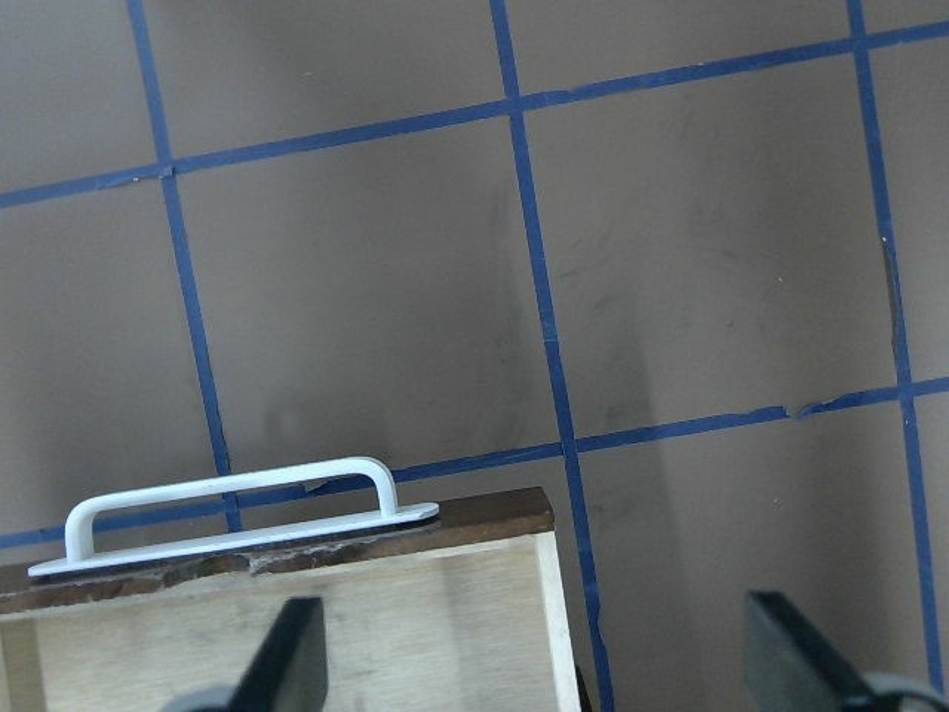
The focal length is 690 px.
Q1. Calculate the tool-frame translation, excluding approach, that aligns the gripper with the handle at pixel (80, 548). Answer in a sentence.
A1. Shift 21.3 centimeters to the left and 5.5 centimeters down.

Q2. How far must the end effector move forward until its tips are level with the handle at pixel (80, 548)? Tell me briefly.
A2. The handle at pixel (80, 548): 18.2 centimeters.

